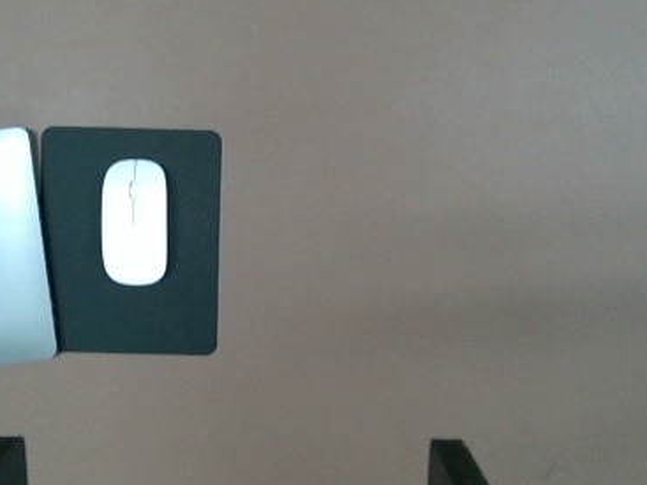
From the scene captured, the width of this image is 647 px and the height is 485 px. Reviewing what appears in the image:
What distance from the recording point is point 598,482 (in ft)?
2.276

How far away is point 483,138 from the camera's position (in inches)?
25.42

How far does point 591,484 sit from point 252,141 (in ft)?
1.529

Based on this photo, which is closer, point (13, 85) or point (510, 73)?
point (13, 85)

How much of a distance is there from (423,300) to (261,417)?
0.188 meters

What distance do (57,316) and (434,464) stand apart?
21.18 inches

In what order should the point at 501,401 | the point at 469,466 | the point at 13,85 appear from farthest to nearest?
the point at 501,401
the point at 13,85
the point at 469,466

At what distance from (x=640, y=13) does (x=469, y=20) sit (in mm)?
162

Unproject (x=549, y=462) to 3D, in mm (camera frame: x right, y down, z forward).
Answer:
(217, 213, 686)

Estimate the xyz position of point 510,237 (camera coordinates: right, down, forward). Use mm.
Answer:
(174, -6, 658)

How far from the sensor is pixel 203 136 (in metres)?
0.614

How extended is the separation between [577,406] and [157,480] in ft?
1.339

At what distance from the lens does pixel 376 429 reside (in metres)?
0.663

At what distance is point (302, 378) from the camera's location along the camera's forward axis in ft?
2.131

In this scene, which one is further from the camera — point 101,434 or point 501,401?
point 501,401

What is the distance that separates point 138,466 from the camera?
2.102 ft

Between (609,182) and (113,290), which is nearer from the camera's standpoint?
(113,290)

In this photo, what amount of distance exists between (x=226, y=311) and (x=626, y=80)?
43.2 centimetres

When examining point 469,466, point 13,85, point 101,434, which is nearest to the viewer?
point 469,466

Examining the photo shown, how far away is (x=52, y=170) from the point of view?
0.602m

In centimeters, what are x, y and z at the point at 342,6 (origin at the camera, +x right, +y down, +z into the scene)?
(1.7, -21.5, 61.7)

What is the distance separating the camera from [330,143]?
629mm

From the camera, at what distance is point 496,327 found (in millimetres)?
666
